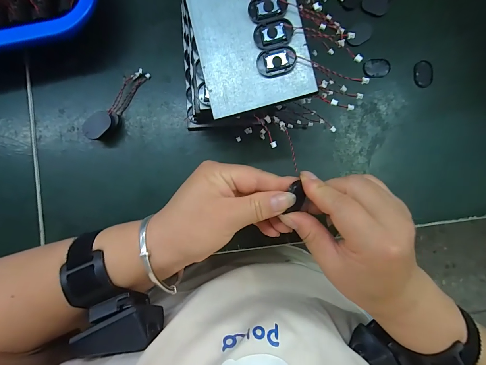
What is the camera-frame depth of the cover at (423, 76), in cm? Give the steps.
Edge pixels: (423, 60), (423, 88)
Physical size across the view ≈ 3.0 cm
Size in the image = 88 - 60 = 28 px
Focal length ≈ 270 px
Distance = focal length × physical size / size in the image = 270 × 3.0 / 28 = 28.9 cm
